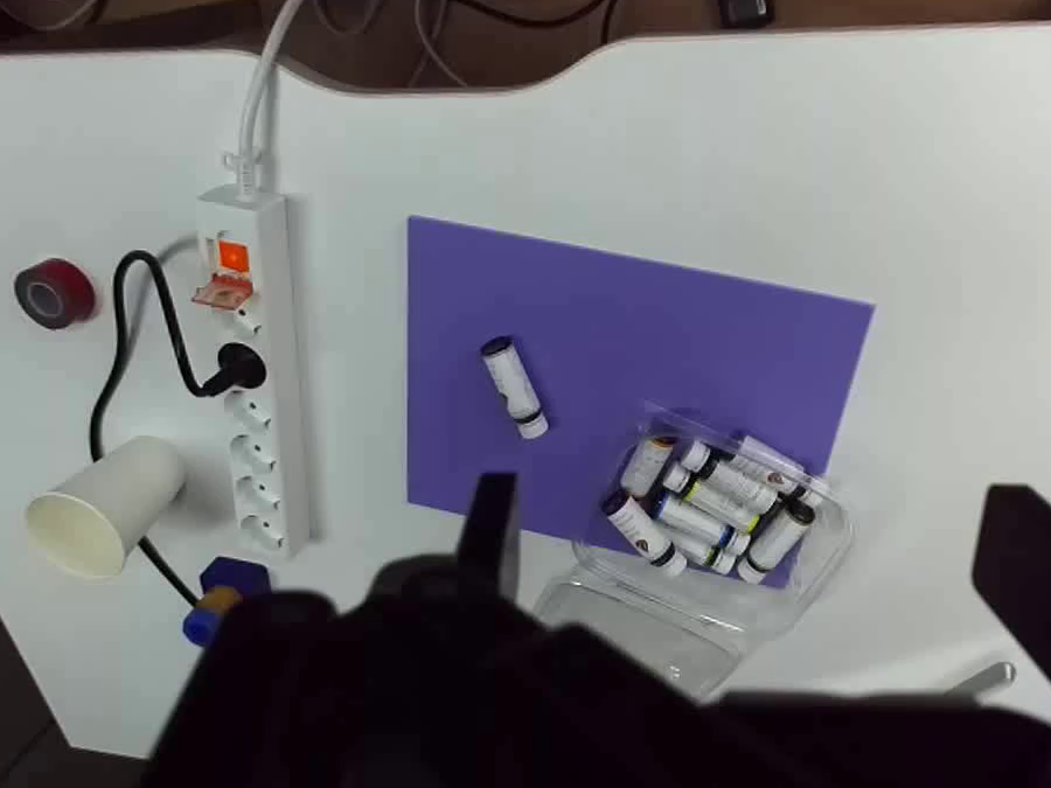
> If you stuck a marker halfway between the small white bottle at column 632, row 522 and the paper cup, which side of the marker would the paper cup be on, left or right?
left
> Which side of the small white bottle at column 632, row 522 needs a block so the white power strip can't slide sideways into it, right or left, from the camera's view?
left
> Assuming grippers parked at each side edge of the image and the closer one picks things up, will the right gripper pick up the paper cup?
no
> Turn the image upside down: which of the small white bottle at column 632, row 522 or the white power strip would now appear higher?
the small white bottle
